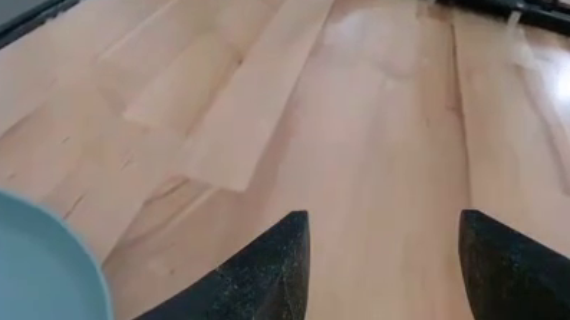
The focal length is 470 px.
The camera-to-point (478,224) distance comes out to 91mm.
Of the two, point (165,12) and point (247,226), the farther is point (165,12).
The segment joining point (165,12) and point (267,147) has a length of 188mm.
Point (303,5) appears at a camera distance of 475mm.
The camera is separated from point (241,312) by 64mm.
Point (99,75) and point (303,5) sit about 229mm from each other.
